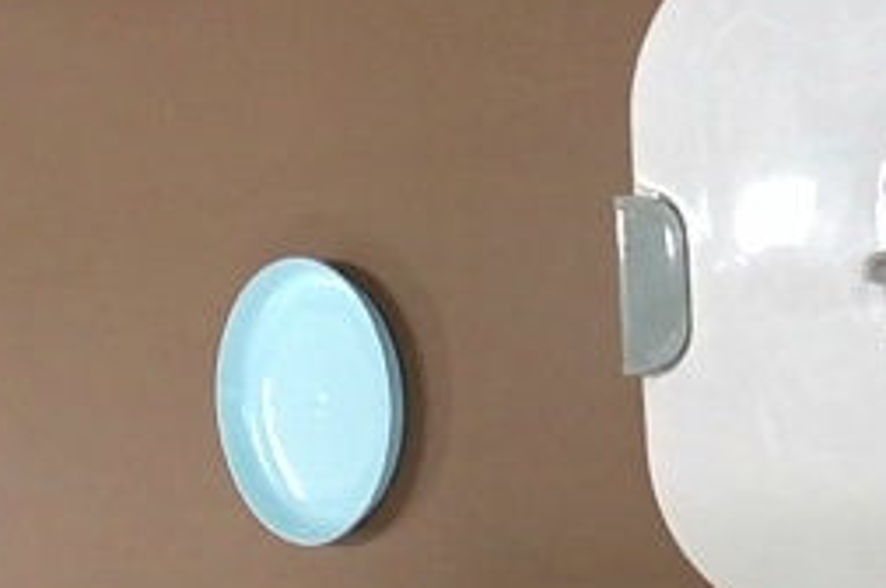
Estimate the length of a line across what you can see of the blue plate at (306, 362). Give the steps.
True size: about 18.2 cm
Edge pixels: (311, 260), (311, 544)
Size in the image = 544 - 260 = 284 px
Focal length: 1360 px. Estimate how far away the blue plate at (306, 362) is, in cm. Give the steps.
Depth = focal length * true size / size in the image = 1360 * 18.2 / 284 = 87.2 cm
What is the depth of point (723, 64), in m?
0.46
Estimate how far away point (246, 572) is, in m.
0.97
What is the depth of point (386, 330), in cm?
82.0
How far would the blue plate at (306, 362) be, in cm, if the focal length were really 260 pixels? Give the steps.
Depth = focal length * true size / size in the image = 260 * 18.2 / 284 = 16.7 cm
